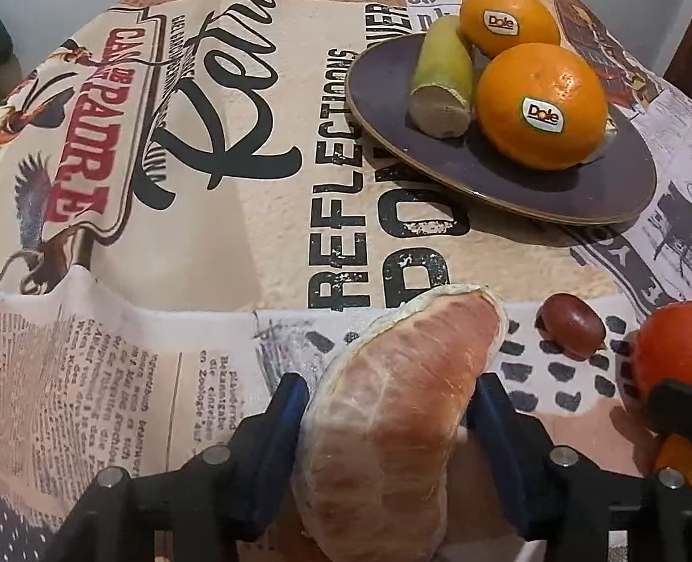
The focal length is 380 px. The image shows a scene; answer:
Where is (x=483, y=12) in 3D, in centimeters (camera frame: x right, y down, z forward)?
(6.8, -14.4, 15.6)

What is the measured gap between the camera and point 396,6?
0.310m

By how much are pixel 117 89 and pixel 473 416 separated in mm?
287

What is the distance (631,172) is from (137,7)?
0.472 metres

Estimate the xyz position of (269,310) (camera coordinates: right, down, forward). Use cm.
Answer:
(-2.8, 1.1, 14.0)

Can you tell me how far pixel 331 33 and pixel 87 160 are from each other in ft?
0.687

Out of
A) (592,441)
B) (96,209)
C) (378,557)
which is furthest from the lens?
(96,209)

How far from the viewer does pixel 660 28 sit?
44.98 inches

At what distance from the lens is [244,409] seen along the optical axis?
11.9cm

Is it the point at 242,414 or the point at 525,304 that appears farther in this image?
the point at 525,304

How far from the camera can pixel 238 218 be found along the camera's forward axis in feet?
0.530

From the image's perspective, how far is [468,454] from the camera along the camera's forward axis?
107 mm

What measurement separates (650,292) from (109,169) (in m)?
0.287

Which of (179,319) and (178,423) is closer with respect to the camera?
(178,423)

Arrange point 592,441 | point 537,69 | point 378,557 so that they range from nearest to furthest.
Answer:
1. point 378,557
2. point 592,441
3. point 537,69

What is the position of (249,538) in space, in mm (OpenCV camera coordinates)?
(-22, 54, 65)

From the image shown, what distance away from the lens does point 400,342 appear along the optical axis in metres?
0.109

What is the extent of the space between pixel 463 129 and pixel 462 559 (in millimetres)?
183

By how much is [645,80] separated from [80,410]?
495mm

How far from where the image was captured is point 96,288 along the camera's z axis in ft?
0.407

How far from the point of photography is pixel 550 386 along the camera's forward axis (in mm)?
119

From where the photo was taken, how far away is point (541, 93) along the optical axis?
0.441 feet

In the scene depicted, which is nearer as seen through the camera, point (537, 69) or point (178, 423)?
point (178, 423)
